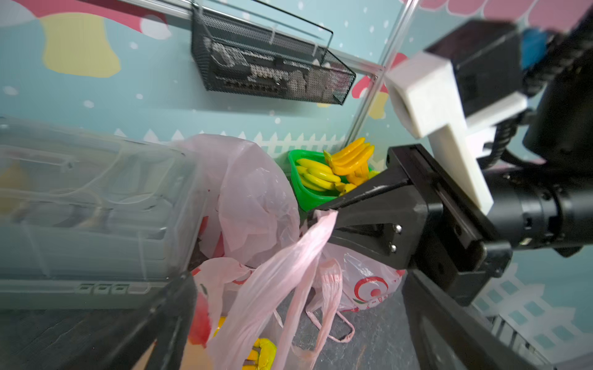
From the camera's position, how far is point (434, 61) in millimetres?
96

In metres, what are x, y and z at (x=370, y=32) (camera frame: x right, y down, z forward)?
(0.246, -0.478, 0.718)

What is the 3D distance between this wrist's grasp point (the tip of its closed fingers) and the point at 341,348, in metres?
0.43

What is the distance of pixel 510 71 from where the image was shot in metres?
0.09

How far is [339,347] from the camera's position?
417 millimetres

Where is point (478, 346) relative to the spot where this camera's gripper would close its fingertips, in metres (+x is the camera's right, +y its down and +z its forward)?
(0.050, -0.006, -0.037)

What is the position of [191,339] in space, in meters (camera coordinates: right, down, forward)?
(-0.104, 0.144, 0.198)

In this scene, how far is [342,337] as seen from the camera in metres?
0.43

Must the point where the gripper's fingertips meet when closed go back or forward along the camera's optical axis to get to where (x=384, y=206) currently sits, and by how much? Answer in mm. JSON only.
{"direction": "forward", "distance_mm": 43}

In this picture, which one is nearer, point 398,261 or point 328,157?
point 398,261

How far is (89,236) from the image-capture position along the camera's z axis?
25.0 centimetres

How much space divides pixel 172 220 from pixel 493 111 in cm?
34.3

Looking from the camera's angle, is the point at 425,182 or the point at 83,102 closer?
the point at 425,182

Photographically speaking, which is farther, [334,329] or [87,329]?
[334,329]

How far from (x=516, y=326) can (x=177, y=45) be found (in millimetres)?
1123

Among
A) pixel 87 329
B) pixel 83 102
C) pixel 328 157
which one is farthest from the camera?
pixel 328 157

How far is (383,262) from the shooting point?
15.9 centimetres

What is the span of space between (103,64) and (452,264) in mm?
629

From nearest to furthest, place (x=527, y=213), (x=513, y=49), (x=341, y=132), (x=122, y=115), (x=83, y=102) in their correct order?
1. (x=513, y=49)
2. (x=527, y=213)
3. (x=83, y=102)
4. (x=122, y=115)
5. (x=341, y=132)

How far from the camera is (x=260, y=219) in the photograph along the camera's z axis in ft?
1.29

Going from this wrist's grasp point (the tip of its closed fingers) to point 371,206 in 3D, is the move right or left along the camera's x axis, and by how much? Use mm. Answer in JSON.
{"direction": "right", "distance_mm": 50}

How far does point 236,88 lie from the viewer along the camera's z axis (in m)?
0.40

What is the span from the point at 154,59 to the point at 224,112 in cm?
19.1

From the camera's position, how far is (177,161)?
370 mm

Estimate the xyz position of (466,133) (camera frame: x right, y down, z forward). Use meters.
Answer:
(0.083, -0.021, 0.103)

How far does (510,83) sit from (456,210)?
2.64 inches

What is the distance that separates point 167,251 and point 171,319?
0.26m
